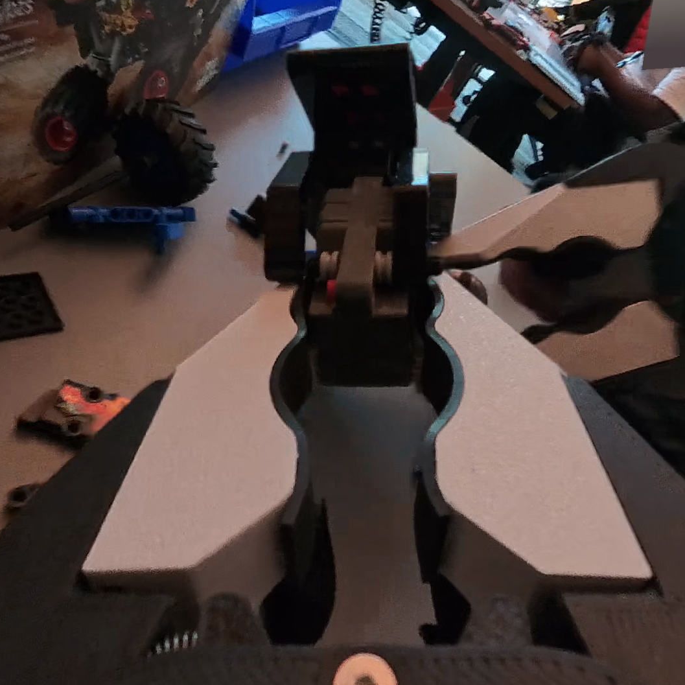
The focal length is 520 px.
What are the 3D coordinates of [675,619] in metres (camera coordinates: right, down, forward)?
(0.037, 0.031, 0.057)

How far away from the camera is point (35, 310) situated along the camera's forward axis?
0.231 m

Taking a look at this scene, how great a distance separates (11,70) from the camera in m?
0.192

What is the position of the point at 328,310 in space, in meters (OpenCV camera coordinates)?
(-0.002, -0.008, 0.116)

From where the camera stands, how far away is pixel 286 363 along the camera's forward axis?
99 mm

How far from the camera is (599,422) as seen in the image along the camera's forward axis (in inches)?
3.24

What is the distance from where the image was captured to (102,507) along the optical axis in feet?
0.240

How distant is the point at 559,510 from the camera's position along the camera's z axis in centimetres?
7.0

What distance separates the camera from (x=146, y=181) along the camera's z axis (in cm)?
29.7

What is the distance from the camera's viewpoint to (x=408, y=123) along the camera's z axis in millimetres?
127

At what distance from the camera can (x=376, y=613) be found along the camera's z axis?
0.225 metres

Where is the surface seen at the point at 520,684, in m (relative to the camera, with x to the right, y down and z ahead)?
(0.017, 0.032, 0.050)
